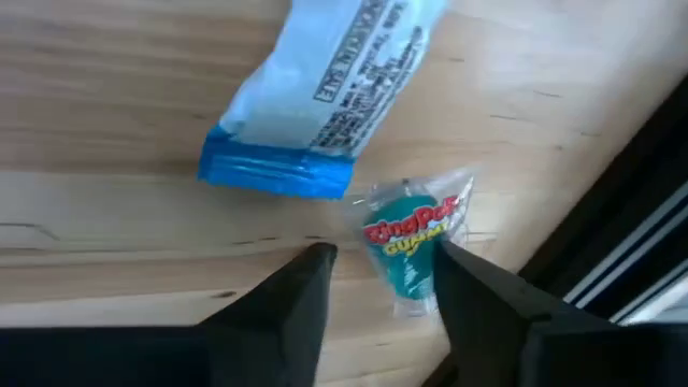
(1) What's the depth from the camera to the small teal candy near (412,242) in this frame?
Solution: The camera is 9.9 centimeters from the small teal candy near (412,242).
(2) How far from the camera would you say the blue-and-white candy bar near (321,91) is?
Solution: I'd say 6.3 centimeters.
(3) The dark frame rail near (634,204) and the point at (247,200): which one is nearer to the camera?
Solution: The point at (247,200) sits closer.
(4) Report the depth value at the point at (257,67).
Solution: The camera is 6.5 centimeters from the point at (257,67).
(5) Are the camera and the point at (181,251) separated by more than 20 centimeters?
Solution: Nope
